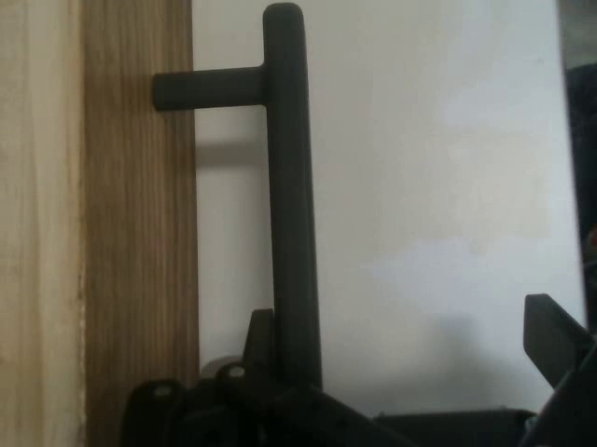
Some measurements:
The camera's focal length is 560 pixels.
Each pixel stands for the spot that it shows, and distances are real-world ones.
Between the point at (524, 224) and the point at (381, 282), how far is it?
Roughly 67 millimeters in a straight line.
Along the camera's optical axis, how much farther is the point at (456, 136) than the point at (229, 74)?
Roughly 84 millimeters farther from the camera.
camera to the point at (563, 196) distance pls
Maybe 249 millimeters.
depth of the point at (246, 120)
Its depth is about 263 millimeters.
Let me know the depth of the point at (469, 79).
Close to 261 millimeters.
